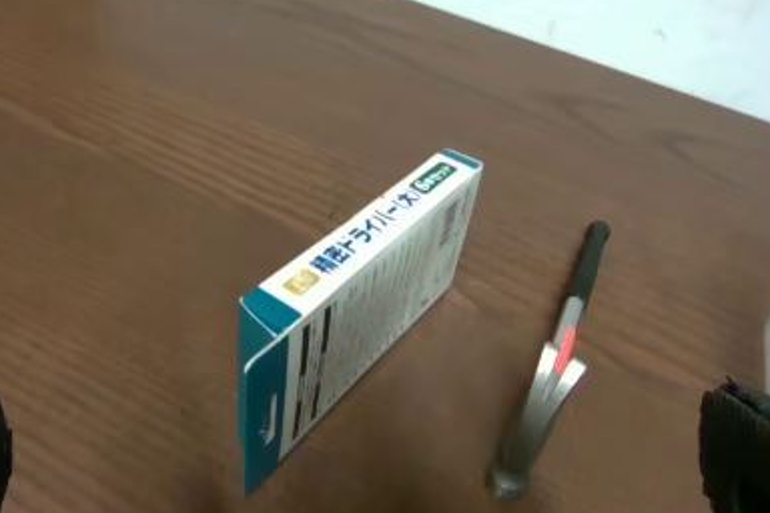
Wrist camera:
How far laterally do the gripper fingers have to travel to be aligned with the box at (343,299) in mm?

11 millimeters to the left

How far ahead of the fingertips, in the direction they point, is the box at (343,299)?
(A) 61 millimeters
(B) 32 millimeters
(C) 117 millimeters

C

